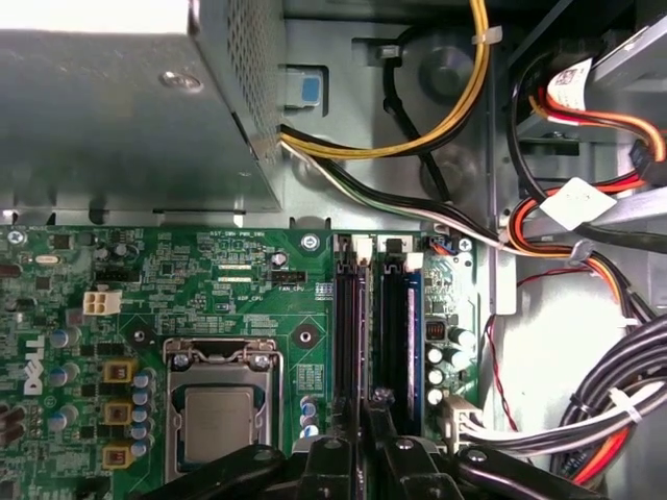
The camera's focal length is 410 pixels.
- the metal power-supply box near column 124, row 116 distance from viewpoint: 8 cm.
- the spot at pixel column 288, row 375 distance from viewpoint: 19 cm.
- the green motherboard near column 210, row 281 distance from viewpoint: 19 cm.
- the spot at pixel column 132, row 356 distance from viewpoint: 18 cm.
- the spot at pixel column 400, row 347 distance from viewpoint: 18 cm.
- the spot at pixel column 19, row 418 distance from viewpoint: 18 cm.
